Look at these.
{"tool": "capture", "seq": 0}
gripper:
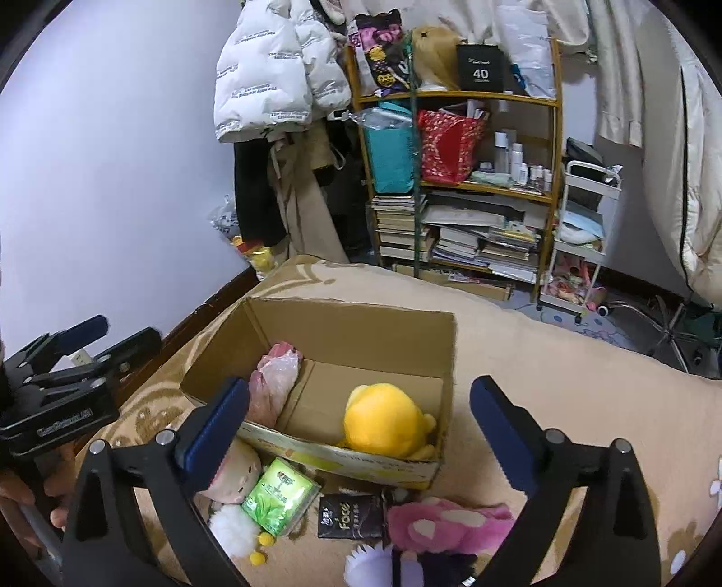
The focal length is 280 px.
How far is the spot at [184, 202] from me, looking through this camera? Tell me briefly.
Somewhere near 941 mm.
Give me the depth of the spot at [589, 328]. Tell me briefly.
795 mm or so.
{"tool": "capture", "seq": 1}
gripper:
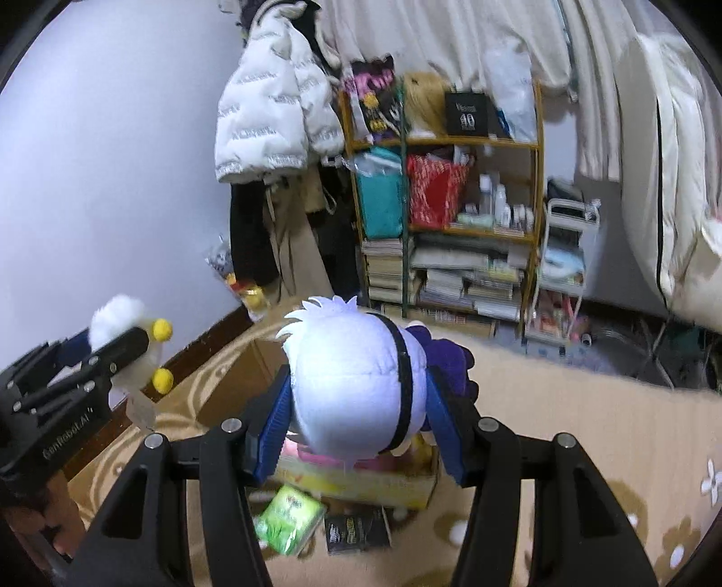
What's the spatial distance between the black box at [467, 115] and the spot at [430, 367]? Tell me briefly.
Somewhere around 920 mm.
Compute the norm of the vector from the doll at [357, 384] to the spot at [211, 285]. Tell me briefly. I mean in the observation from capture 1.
Approximately 1285 mm.
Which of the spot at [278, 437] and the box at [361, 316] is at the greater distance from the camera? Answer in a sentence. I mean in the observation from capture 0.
The box at [361, 316] is further away.
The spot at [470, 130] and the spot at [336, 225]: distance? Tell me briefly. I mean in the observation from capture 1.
Around 681 mm.
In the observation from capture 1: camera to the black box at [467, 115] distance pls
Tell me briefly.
708 mm.
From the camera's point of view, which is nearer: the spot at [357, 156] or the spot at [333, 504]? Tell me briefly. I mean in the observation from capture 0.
The spot at [333, 504], by the look of it.
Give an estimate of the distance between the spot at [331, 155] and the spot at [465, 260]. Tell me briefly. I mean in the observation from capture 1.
~628 mm
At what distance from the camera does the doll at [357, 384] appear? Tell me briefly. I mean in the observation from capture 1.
95 mm or so.
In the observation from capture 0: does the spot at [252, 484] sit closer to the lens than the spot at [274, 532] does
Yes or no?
No
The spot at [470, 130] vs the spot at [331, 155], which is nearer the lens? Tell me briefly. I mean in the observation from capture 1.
The spot at [470, 130], by the look of it.
